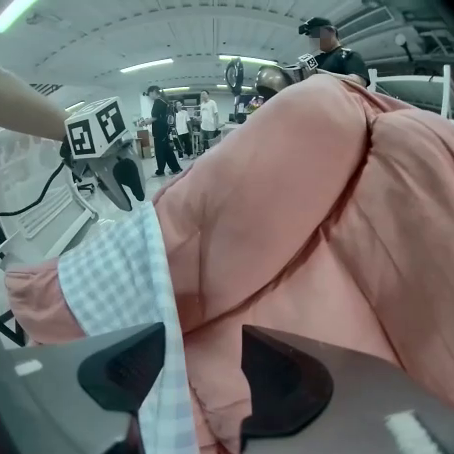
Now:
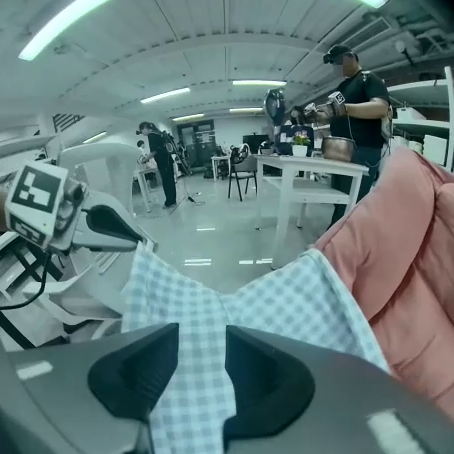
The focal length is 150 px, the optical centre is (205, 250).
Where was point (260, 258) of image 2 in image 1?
hidden
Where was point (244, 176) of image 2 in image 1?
hidden
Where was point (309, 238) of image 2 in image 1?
hidden
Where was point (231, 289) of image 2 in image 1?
hidden
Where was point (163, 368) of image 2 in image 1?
on the gripper
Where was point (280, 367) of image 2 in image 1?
on the gripper
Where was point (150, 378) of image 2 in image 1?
on the gripper
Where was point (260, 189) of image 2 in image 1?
hidden
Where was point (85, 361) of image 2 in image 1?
on the gripper
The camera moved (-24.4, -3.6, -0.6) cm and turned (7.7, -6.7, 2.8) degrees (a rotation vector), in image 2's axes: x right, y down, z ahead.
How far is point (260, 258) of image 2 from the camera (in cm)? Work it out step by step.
Match in image 1: hidden, so can't triangulate
Depth by eye ≈ 125.6 cm
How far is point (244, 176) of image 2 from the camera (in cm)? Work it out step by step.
Match in image 1: hidden, so can't triangulate
Depth by eye ≈ 247.3 cm
